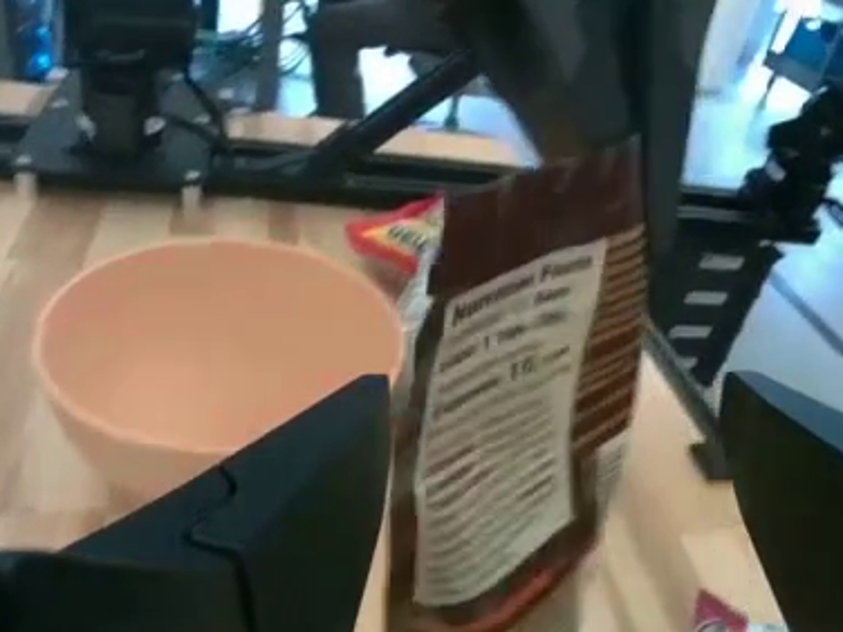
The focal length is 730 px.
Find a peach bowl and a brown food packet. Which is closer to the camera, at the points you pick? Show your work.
Peach bowl: at (218, 352), depth ≈ 37.0 cm
Brown food packet: at (525, 409), depth ≈ 12.0 cm
Comparison: 12.0 < 37.0
Answer: brown food packet
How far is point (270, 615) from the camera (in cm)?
6.3
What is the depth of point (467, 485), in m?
0.116
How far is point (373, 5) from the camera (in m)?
2.185
